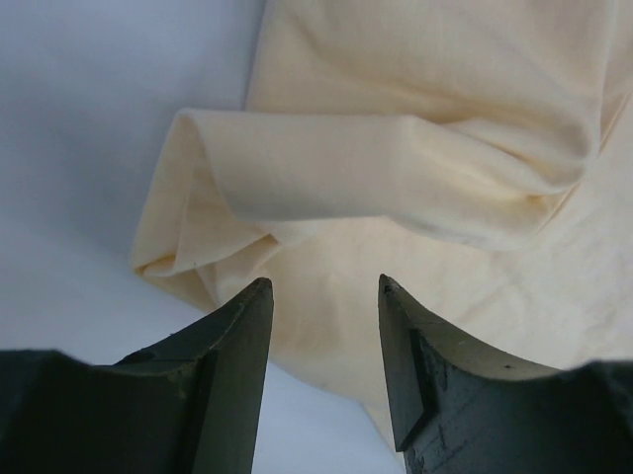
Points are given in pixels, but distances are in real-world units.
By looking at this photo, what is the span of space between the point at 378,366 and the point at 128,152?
190 millimetres

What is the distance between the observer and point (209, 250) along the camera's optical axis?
19.1cm

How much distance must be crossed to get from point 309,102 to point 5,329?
0.217 m

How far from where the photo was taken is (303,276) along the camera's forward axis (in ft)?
0.695

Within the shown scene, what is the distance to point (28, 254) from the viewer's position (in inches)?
7.70

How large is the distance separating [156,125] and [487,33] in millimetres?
142

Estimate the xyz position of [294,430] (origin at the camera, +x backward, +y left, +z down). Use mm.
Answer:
(-285, 20, 143)

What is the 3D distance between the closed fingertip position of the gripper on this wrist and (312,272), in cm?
6.1

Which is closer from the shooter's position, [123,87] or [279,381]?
[123,87]

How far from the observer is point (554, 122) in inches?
6.75

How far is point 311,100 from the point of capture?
0.535ft

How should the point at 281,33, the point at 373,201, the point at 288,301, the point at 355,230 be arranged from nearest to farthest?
1. the point at 281,33
2. the point at 373,201
3. the point at 355,230
4. the point at 288,301

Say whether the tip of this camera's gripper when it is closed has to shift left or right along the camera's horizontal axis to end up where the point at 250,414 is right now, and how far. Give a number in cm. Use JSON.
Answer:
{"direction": "left", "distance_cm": 2.1}

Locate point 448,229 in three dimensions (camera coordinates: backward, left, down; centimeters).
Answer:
(-18.6, -6.1, -0.4)

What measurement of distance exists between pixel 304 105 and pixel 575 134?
12.3 cm

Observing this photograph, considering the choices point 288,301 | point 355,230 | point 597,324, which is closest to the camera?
point 355,230

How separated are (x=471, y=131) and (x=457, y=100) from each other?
1.6cm

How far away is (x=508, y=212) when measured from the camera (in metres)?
0.192

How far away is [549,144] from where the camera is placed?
177 mm

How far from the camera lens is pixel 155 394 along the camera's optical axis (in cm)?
5.0

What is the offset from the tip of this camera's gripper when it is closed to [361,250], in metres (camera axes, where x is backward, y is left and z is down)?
(-0.056, -0.020, -0.012)

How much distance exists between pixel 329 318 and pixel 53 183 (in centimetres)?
15.5

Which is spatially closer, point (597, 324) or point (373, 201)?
point (373, 201)

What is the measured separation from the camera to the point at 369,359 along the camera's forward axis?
24.5 centimetres

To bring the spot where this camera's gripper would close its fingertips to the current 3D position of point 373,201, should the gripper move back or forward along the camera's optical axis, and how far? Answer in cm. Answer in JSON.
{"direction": "forward", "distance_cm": 2.5}

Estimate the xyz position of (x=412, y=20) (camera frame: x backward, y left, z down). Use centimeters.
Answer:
(-14.9, -3.6, -8.5)

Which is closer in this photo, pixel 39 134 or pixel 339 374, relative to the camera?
pixel 39 134
